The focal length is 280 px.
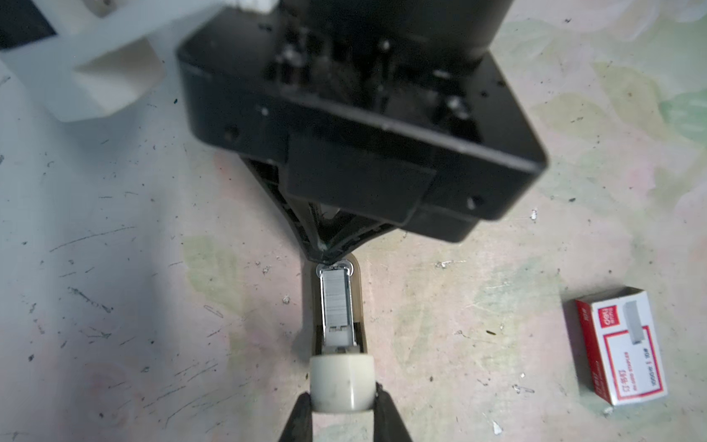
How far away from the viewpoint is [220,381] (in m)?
0.152

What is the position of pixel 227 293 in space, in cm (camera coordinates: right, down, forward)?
(-7.2, 3.9, 15.6)

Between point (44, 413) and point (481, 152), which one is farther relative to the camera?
point (44, 413)

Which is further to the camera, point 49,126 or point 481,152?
point 49,126

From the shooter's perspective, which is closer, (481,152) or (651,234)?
(481,152)

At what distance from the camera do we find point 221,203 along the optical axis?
15.9cm

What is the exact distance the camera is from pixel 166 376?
0.152 meters

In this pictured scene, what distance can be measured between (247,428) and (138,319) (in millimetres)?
85

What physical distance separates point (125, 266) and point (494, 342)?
21.4 cm

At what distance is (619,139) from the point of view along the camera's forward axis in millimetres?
169

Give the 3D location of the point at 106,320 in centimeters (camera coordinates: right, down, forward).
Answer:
(-14.1, 5.3, 15.3)

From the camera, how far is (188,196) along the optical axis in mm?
159

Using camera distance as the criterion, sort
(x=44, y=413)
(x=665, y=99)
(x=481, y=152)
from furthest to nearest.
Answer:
(x=665, y=99)
(x=44, y=413)
(x=481, y=152)

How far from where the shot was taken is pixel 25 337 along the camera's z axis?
0.493 feet

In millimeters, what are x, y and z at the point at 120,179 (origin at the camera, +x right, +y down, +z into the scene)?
(-134, -22, 158)

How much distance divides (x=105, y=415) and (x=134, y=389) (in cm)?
2.3

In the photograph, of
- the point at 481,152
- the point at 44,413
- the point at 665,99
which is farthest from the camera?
the point at 665,99

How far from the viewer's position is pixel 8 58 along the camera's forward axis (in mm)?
71

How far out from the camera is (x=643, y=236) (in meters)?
0.166

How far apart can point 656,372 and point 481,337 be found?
0.086 m

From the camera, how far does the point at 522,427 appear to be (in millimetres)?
157

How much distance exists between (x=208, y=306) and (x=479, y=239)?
0.158 m

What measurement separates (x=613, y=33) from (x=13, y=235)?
359 millimetres
